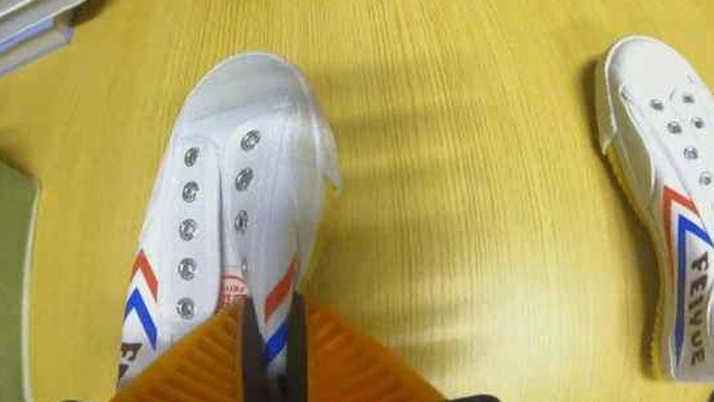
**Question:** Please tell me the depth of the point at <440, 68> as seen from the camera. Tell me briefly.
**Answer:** Around 10.9 in.

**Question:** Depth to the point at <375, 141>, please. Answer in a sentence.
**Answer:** That's 10.5 in.

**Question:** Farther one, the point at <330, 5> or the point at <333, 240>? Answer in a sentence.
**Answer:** I'd go with the point at <330, 5>.

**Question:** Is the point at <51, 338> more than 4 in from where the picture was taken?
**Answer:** Yes.

